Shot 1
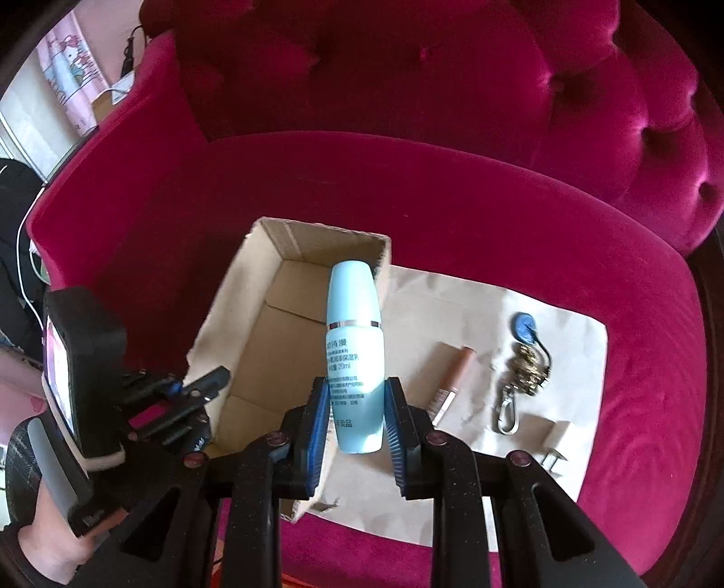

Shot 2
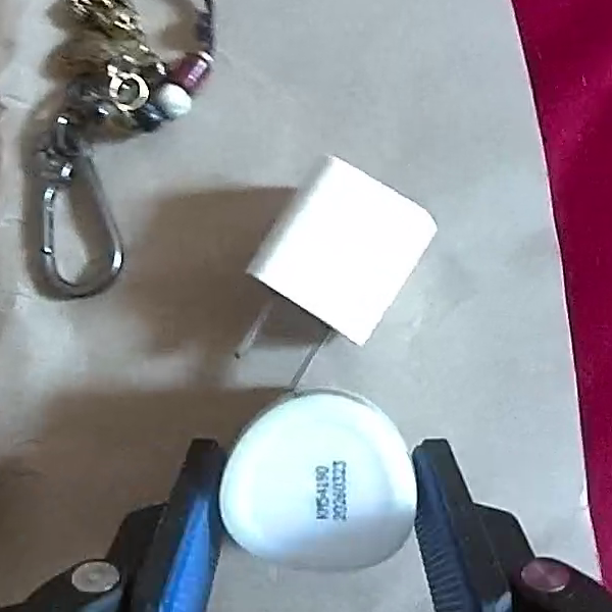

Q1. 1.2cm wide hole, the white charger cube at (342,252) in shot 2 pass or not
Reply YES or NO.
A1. NO

